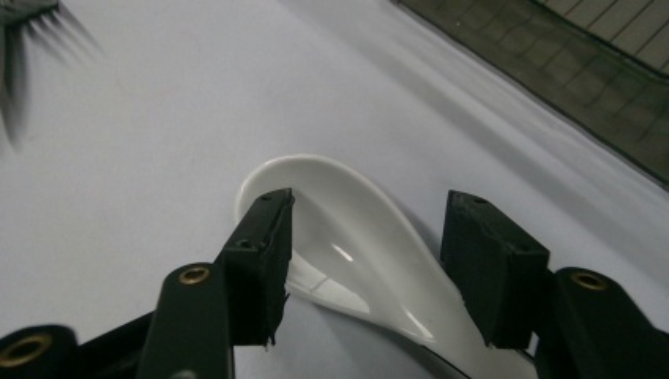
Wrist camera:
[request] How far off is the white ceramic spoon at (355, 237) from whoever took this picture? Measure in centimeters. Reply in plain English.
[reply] Estimated at 9.6 cm.
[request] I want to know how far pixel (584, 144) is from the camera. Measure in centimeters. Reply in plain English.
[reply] Maybe 12.3 cm.
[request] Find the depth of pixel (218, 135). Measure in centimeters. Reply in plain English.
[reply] I'd say 13.5 cm.
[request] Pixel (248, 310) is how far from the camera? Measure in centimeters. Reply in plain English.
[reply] 6.9 cm, roughly.
